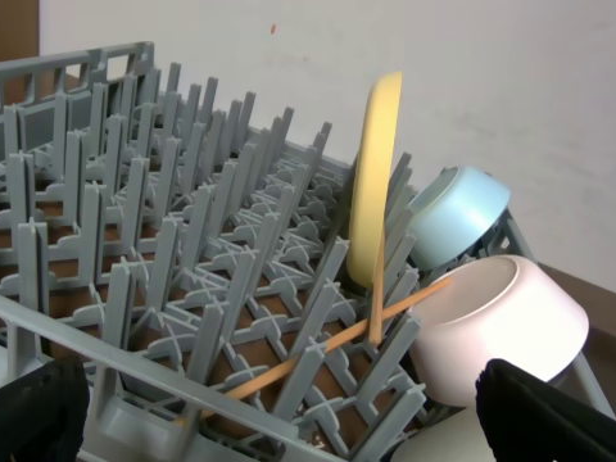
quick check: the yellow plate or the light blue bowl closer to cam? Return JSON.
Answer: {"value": "yellow plate"}
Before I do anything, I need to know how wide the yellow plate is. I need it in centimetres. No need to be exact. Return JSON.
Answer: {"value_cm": 2}
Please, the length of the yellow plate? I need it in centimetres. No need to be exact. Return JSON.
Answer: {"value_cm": 16}
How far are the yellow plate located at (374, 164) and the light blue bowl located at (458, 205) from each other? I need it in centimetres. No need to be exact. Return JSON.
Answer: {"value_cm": 15}
